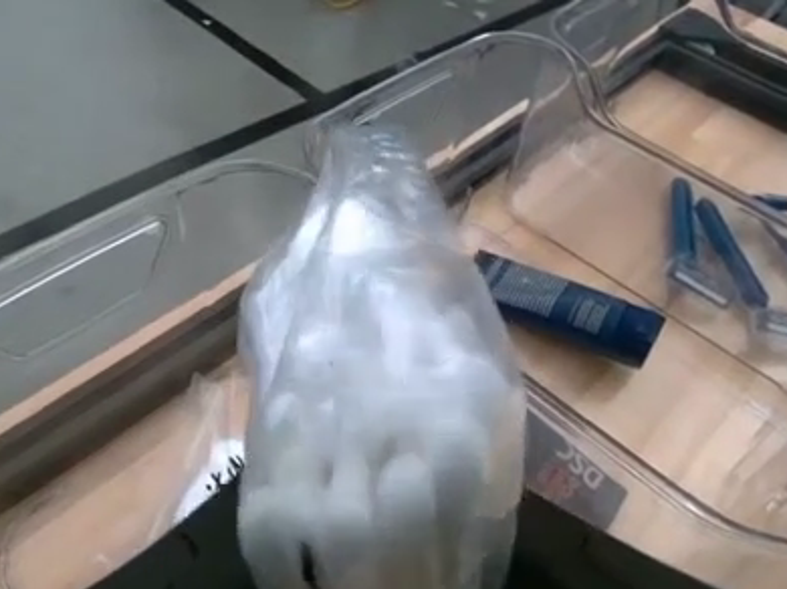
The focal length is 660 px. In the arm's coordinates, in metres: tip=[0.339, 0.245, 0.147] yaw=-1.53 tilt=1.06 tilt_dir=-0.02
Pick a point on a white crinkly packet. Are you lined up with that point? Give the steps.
White crinkly packet: pixel (376, 404)
Spot straight below the gripper: (366, 482)
Offset right in the picture ≈ -0.008 m
Offset up in the picture ≈ -0.016 m, after correcting for the viewing angle (in raw pixels, the point is above the landing spot)
Picture right, in the arm's axes = (cos(yaw), sin(yaw)) = (cos(-1.53), sin(-1.53)) = (0.041, -0.999)
Picture up, in the arm's axes = (-sin(yaw), cos(yaw)) = (0.999, 0.041)
Move = offset right * picture right + offset up * picture up = -0.008 * (0.041, -0.999) + (-0.016) * (0.999, 0.041) = (-0.016, 0.007) m
New position = tip + move = (0.339, 0.245) + (-0.016, 0.007) = (0.323, 0.252) m
Length of the move = sqrt((-0.016)^2 + 0.007^2) = 0.017 m
Lined up (within 0.02 m)? 0.017 < 0.02, so yes
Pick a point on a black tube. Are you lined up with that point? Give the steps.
Black tube: pixel (568, 305)
Spot straight below the gripper: (366, 482)
Offset right in the picture ≈ 0.133 m
Offset up in the picture ≈ 0.177 m
Picture right, in the arm's axes = (cos(yaw), sin(yaw)) = (cos(-1.53), sin(-1.53)) = (0.041, -0.999)
Picture up, in the arm's axes = (-sin(yaw), cos(yaw)) = (0.999, 0.041)
Move = offset right * picture right + offset up * picture up = 0.133 * (0.041, -0.999) + 0.177 * (0.999, 0.041) = (0.182, -0.126) m
New position = tip + move = (0.339, 0.245) + (0.182, -0.126) = (0.521, 0.119) m
Length of the move = sqrt(0.182^2 + (-0.126)^2) = 0.221 m
Lined up (within 0.02 m)? 0.221 >= 0.02, so no
